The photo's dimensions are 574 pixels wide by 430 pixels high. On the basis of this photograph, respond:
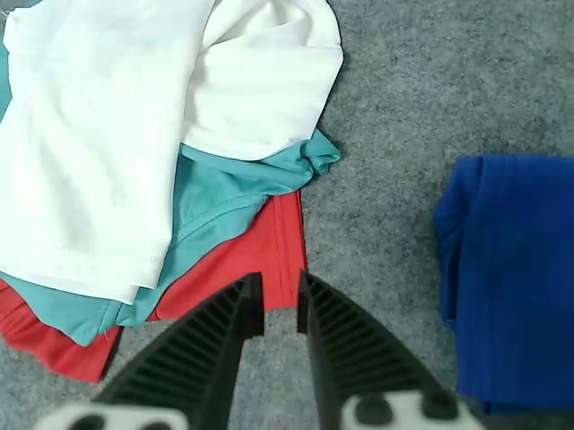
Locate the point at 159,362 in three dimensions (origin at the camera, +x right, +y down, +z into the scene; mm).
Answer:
(-28, 33, 91)

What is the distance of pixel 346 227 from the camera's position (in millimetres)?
274

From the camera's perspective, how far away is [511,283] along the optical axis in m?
0.244

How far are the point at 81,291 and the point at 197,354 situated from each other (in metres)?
0.189

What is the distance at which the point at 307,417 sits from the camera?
0.255m

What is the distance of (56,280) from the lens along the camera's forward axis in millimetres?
249

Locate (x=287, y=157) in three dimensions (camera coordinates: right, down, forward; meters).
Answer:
(0.001, -0.037, 0.255)

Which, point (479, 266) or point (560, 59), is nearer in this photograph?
point (479, 266)

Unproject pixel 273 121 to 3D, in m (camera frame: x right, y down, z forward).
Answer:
(-0.008, -0.064, 0.273)

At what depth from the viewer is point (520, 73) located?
0.276 meters

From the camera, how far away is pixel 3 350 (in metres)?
0.298

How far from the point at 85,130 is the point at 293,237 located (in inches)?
6.09

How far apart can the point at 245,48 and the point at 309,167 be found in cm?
9.2

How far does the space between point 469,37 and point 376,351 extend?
27.3 cm

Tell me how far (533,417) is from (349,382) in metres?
0.216

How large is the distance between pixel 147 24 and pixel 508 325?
29.9 centimetres

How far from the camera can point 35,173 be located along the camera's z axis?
263mm

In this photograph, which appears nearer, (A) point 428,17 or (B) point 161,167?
(B) point 161,167

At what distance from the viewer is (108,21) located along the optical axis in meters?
0.279

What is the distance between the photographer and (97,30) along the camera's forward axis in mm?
277

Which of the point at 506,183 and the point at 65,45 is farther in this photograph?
the point at 65,45
